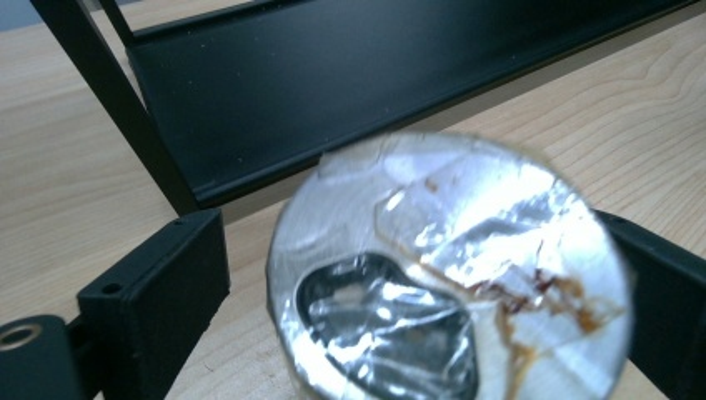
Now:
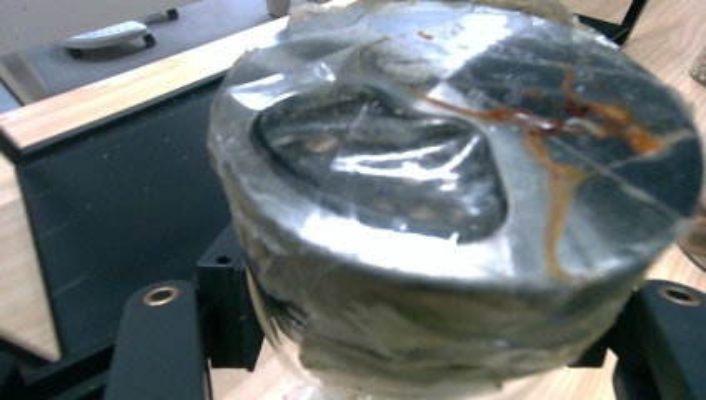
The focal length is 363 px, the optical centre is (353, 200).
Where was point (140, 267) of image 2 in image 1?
[234, 132]
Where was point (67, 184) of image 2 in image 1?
[170, 64]
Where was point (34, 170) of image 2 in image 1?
[142, 52]
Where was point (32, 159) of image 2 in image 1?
[140, 42]
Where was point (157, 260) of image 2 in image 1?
[249, 129]
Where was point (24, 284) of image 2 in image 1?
hidden
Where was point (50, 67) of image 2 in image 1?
out of view
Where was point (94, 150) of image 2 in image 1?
[191, 41]
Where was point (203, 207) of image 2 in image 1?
[289, 94]
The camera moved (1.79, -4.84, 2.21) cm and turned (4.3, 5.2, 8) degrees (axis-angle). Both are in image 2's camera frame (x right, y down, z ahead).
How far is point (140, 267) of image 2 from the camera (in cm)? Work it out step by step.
Same point in image 1: (234, 132)
Lens distortion: small
Corrected for the turn = (234, 132) rotated by (-4.3, -5.2, -8) degrees = (191, 178)
Parallax in y = 178 - 267 = -89 px
Pixels from centre = 178 - 200 = -22 px
Depth = (focal length * move down - pixels from centre * move ahead) / parallax = (363 * (-4.84) - (-22) * 2.21) / (-89) = (-1756.92 - (-48.62)) / (-89) = -1708.3 / (-89) = 19.2 cm
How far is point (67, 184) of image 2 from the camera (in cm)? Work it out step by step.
Same point in image 1: (170, 64)
Lens distortion: small
Corrected for the turn = (170, 64) rotated by (-4.3, -5.2, -8) degrees = (115, 117)
Parallax in y = 117 - 184 = -67 px
Pixels from centre = 117 - 200 = -83 px
Depth = (focal length * move down - pixels from centre * move ahead) / parallax = (363 * (-4.84) - (-83) * 2.21) / (-67) = (-1756.92 - (-183.43)) / (-67) = -1573.49 / (-67) = 23.5 cm
